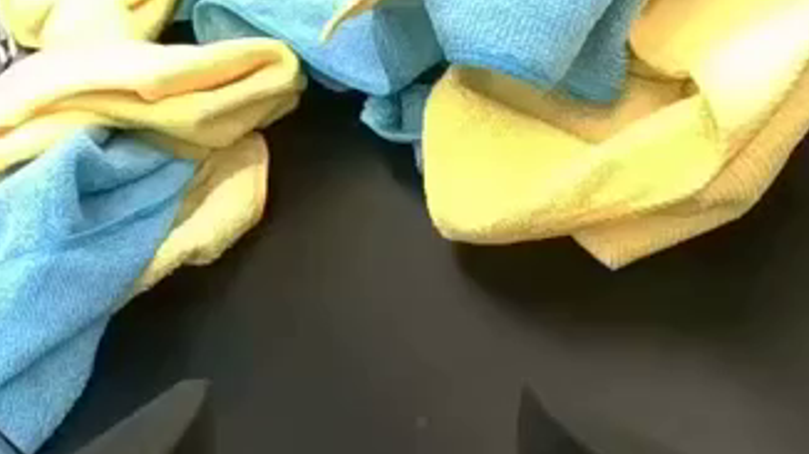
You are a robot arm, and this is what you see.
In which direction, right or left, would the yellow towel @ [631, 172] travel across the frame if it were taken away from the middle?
right
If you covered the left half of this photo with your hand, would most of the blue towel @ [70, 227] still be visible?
no
